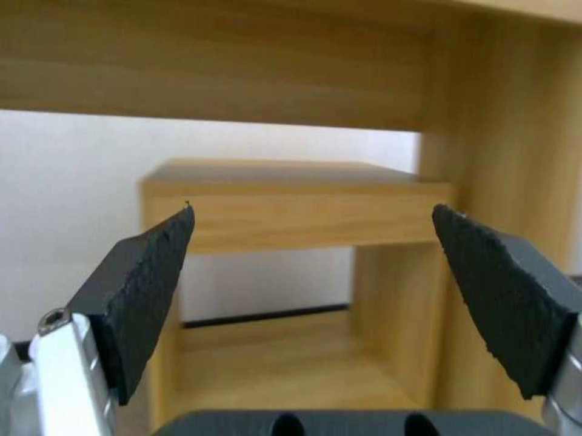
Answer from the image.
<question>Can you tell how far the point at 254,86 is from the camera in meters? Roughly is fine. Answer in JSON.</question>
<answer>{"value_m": 0.60}</answer>
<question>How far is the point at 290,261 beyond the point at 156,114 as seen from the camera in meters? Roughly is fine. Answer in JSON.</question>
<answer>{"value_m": 0.40}</answer>
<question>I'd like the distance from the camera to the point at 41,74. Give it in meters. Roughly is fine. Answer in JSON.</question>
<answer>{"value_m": 0.52}</answer>
